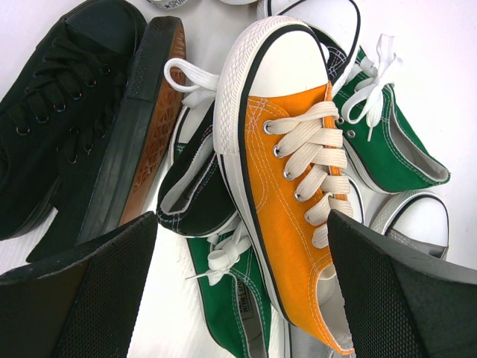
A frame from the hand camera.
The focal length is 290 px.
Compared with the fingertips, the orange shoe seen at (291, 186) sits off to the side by 35mm to the right.
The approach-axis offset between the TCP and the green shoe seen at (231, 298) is 5mm.
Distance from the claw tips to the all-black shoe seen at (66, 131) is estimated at 186mm.
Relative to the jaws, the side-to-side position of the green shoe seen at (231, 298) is 8mm to the left.
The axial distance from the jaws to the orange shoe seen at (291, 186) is 41mm.
